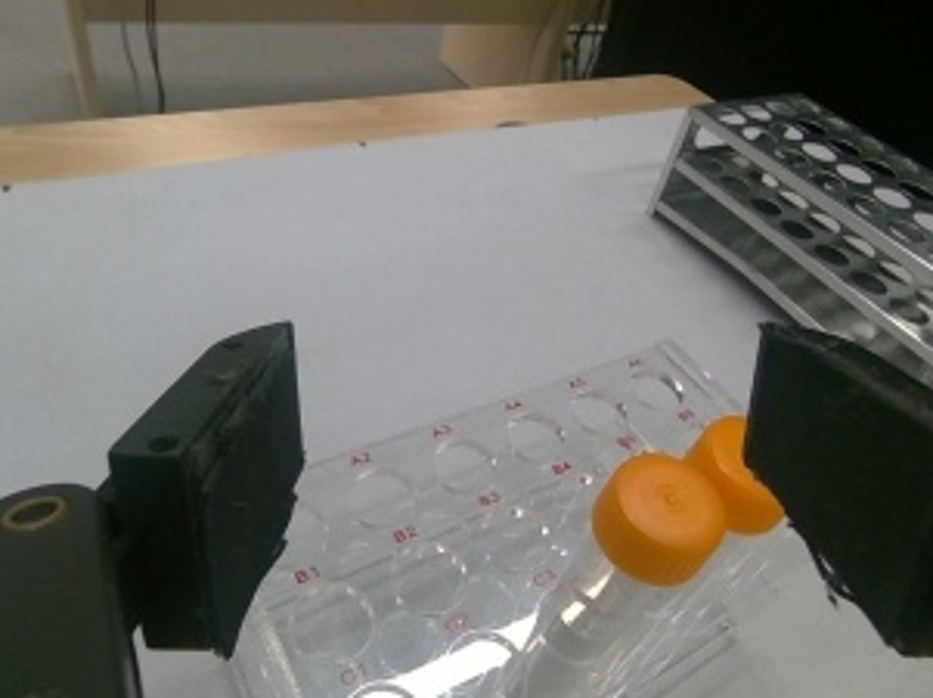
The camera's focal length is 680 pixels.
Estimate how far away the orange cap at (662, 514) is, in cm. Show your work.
Real span ≈ 2.1 cm
Edges: (625, 573), (690, 470)
Span in the image = √((690 - 625)² + (573 - 470)²) = 122 px
Distance from the camera = focal length × real span / span in the image = 680 × 2.1 / 122 = 11.7 cm
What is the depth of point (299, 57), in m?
2.174
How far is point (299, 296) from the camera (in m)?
0.318
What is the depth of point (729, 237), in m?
0.385
